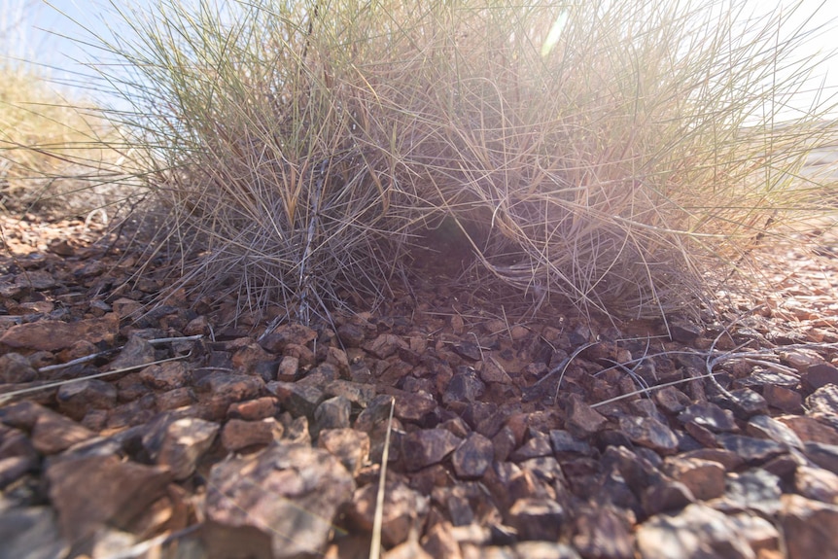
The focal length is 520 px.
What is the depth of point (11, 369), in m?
0.277
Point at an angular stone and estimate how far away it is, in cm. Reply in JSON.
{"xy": [102, 492], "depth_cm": 20.5}
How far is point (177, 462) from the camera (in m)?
0.229
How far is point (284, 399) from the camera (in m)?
0.285
